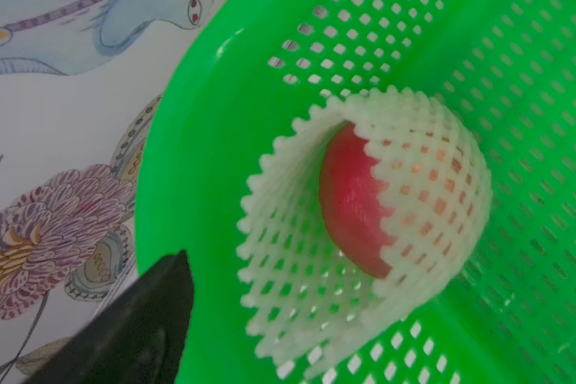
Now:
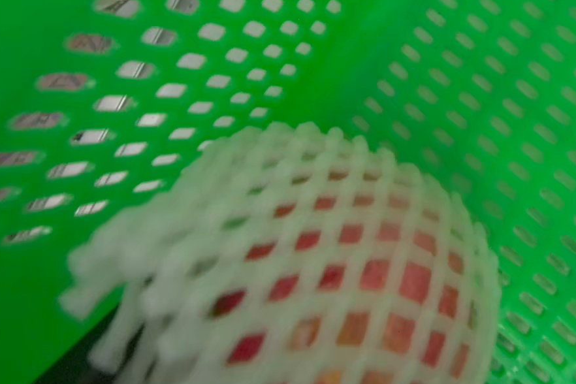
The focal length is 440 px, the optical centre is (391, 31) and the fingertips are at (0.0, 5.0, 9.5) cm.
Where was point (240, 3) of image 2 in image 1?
out of view
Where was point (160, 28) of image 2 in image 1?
out of view
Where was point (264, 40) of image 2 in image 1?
[399, 17]
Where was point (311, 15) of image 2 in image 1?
[426, 7]
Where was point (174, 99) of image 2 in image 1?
[351, 40]
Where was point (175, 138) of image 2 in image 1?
[344, 66]
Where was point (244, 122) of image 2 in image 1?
[376, 71]
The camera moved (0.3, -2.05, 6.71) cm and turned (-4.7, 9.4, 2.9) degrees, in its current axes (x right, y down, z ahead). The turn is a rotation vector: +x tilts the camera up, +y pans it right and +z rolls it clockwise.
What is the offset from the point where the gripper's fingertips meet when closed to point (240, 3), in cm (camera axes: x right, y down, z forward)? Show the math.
Match in image 1: out of view, so can't triangulate
Depth by eye ≈ 9.9 cm
Right of the camera = (x - centre x) * depth / focal length = (240 - 391) * 9.9 / 440 = -3.4 cm
Down from the camera = (y - centre y) * depth / focal length = (3 - 31) * 9.9 / 440 = -0.6 cm
Offset = (right, down, depth) - fingertips = (-3.4, -0.6, 9.9) - (0.0, 5.0, 9.5) = (-3.4, -5.6, 0.4) cm
Between the fingers? no
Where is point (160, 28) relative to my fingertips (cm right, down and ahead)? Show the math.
Match in image 1: out of view, so can't triangulate
Depth by eye ≈ 8.4 cm
Right of the camera = (x - centre x) * depth / focal length = (160 - 391) * 8.4 / 440 = -4.4 cm
Down from the camera = (y - centre y) * depth / focal length = (28 - 31) * 8.4 / 440 = -0.1 cm
Offset = (right, down, depth) - fingertips = (-4.4, -0.1, 8.4) - (0.0, 5.0, 9.5) = (-4.4, -5.1, -1.1) cm
Between the fingers? no
